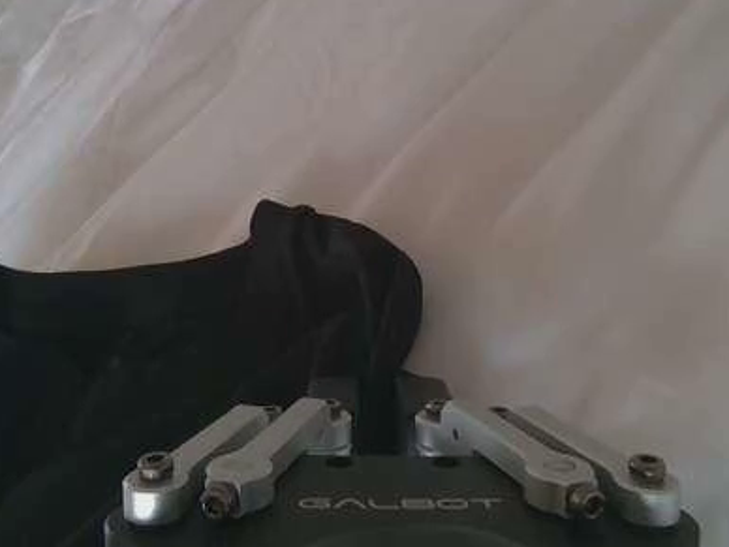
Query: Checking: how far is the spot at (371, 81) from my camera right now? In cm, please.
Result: 32.5
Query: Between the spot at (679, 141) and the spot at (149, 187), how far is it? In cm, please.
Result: 27.2
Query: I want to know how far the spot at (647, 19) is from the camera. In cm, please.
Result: 25.0
